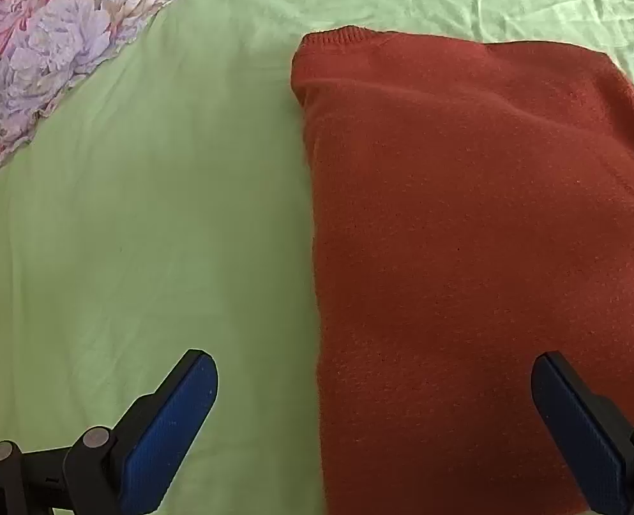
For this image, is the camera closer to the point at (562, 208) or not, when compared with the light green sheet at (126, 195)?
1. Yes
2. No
1
